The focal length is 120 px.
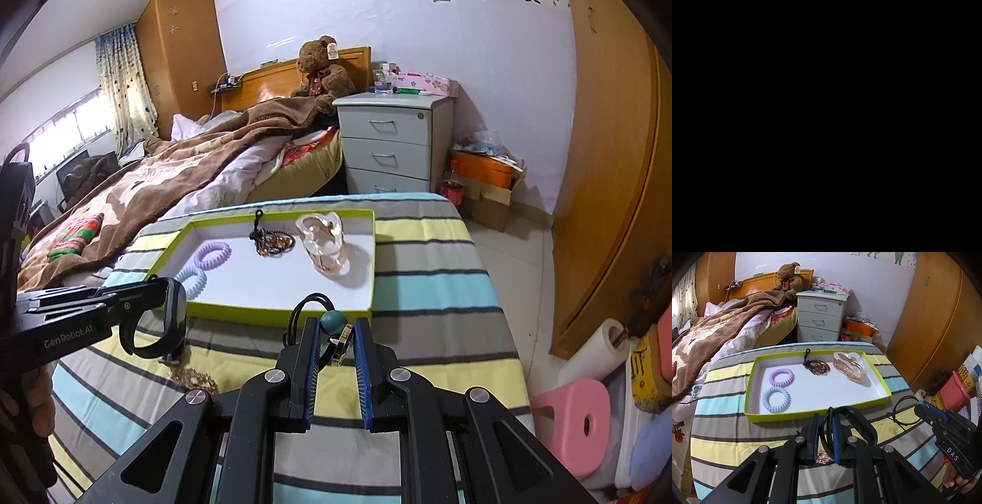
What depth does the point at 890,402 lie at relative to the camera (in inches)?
9.92

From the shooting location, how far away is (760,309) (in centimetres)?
60.3

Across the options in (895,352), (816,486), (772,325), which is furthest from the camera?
(895,352)

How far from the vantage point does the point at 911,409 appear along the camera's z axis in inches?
9.59

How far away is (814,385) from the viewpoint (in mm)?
251

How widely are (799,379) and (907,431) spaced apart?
0.268 metres

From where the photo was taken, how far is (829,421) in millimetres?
111

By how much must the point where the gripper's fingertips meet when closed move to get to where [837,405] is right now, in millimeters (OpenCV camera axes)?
(24, 4, 98)

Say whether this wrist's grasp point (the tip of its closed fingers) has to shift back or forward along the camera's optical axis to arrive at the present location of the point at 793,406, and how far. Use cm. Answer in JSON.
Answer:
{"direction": "forward", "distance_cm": 8.2}

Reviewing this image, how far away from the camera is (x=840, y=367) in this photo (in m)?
0.278

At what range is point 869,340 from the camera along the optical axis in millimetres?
1094

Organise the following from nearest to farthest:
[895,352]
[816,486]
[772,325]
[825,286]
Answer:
[816,486]
[772,325]
[825,286]
[895,352]

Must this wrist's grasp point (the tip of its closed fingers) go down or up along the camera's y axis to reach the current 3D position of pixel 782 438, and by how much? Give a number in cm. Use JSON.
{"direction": "down", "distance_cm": 5.3}

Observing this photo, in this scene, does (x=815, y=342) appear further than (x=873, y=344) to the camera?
No

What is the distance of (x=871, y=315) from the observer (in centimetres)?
113.6

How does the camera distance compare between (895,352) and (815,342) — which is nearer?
(815,342)

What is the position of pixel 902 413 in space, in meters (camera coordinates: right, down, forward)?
(0.184, 0.066, 0.234)

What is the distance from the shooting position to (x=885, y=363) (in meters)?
0.347

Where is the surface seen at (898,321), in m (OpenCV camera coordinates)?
(0.861, -0.756, 1.056)

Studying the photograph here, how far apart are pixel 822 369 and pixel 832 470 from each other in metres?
0.214

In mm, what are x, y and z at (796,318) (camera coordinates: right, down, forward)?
(-255, -587, 909)

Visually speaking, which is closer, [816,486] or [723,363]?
[816,486]

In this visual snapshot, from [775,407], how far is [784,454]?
15.4 centimetres

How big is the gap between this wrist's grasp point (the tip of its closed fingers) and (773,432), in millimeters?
109

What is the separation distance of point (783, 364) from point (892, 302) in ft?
4.589

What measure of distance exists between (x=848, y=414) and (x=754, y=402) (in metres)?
0.180
